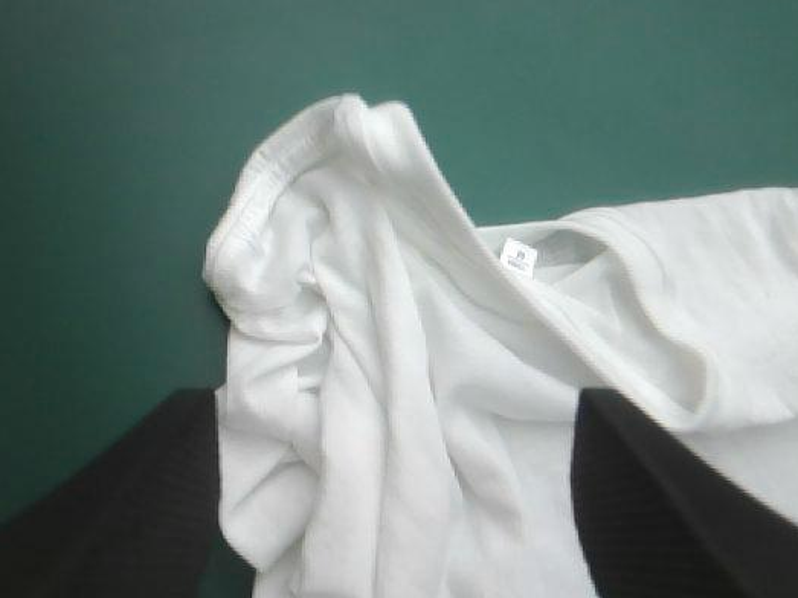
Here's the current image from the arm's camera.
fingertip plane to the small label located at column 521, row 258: 20.0 cm
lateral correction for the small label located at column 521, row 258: right
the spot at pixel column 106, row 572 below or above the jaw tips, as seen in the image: below
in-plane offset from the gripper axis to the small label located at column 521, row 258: right: 5.4 cm, down: 4.9 cm
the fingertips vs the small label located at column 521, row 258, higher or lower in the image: lower
